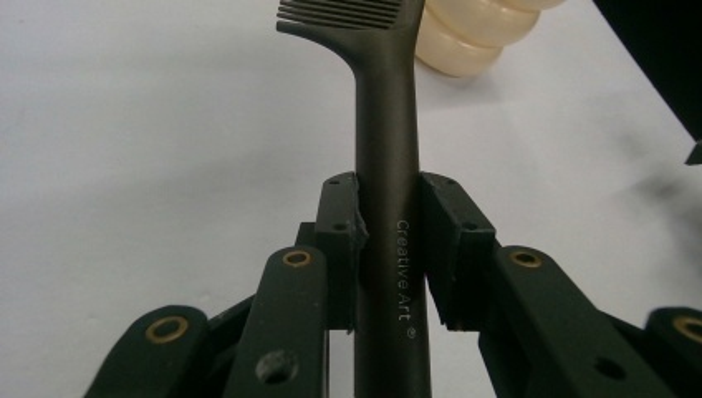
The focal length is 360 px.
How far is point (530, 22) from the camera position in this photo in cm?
23.1

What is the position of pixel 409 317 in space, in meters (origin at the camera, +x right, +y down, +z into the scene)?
(0.013, 0.027, 0.082)

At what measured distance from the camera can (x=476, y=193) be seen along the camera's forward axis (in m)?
0.24

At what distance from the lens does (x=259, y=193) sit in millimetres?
170

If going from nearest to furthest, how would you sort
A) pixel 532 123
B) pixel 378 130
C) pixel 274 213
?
pixel 378 130
pixel 274 213
pixel 532 123

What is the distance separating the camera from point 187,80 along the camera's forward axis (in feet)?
0.58

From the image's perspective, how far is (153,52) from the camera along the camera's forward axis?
0.17 meters

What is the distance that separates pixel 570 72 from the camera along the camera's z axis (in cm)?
38.6

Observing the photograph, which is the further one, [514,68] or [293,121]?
[514,68]

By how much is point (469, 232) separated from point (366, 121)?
1.59 inches

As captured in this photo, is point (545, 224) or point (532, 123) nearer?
point (545, 224)

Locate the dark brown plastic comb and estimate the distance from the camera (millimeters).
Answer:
[384, 125], 92 millimeters

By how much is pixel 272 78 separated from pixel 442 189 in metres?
0.15

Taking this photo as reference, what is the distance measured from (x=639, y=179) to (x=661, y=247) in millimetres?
72

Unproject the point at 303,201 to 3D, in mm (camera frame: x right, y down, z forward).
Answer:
(-24, 1, 180)

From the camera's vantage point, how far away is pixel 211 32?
0.638 feet

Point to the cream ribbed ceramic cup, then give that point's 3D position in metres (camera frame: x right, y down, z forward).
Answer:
(472, 38), at (0.081, -0.107, 0.239)

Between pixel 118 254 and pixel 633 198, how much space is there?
1.345 feet

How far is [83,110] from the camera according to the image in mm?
149
